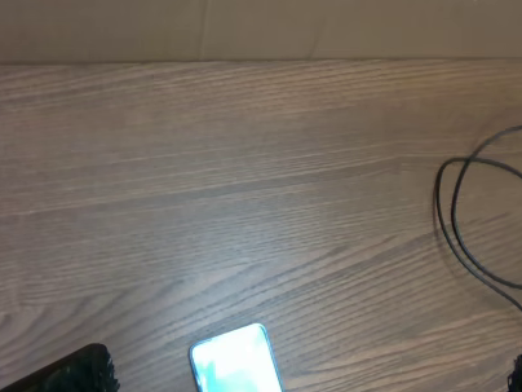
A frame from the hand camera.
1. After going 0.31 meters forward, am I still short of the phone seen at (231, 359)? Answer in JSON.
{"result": false}
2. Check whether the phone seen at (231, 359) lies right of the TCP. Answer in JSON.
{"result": false}
